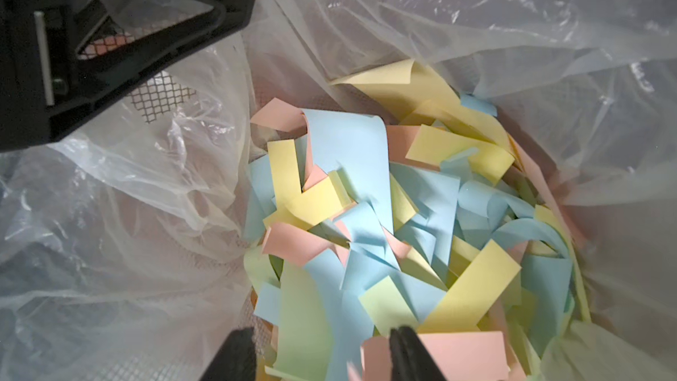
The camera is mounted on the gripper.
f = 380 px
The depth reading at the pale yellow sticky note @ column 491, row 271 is 18.1 centimeters.
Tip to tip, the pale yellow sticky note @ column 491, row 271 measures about 4.6 centimeters.
